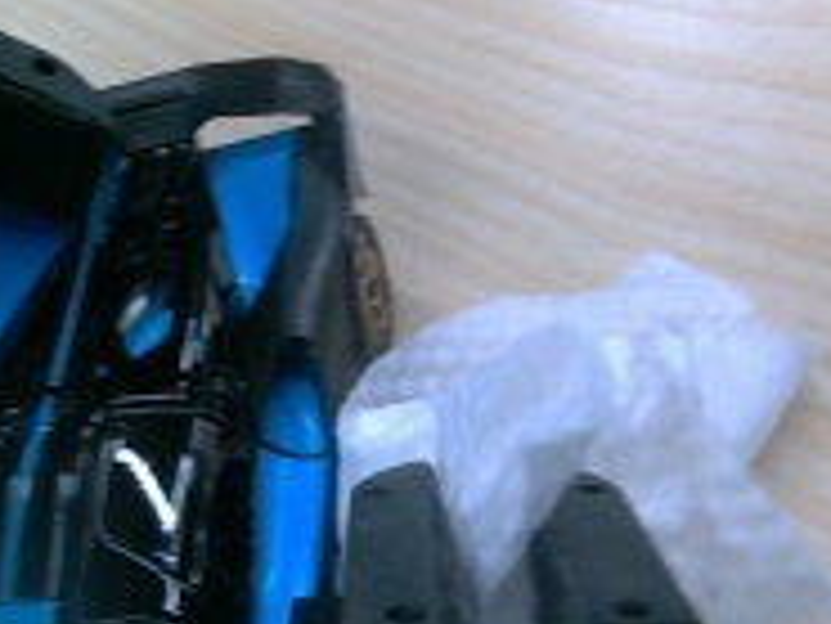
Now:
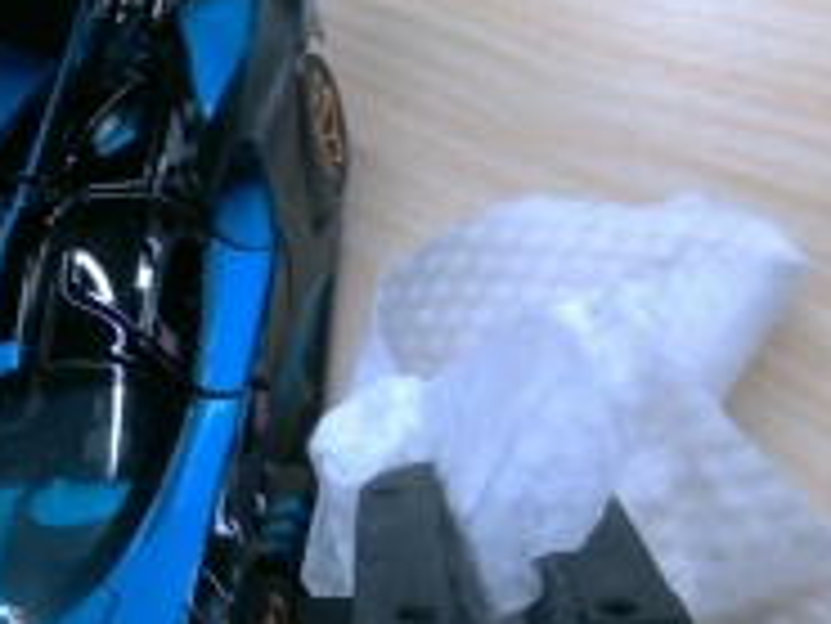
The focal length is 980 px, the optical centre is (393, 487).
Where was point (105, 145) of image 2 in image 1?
[136, 342]
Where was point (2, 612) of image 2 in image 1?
out of view
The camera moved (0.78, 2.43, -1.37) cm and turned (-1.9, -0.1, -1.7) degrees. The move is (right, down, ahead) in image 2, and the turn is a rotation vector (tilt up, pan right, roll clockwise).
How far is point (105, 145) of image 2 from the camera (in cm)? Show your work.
Same point in image 1: (136, 342)
Lens distortion: small
Without the rotation = (136, 342) rotated by (1.9, 0.1, 1.7) degrees = (141, 301)
Shift in y = 301 - 145 = 156 px
Pixels from centre = 301 - 487 = -186 px
Depth = (focal length * move down - pixels from centre * move ahead) / shift = (980 * 2.43 - (-186) * (-1.37)) / 156 = (2381.4 - 254.82) / 156 = 2126.58 / 156 = 13.6 cm
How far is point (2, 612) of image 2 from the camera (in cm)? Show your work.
Same point in image 1: out of view, so can't triangulate
Depth ≈ 11.0 cm
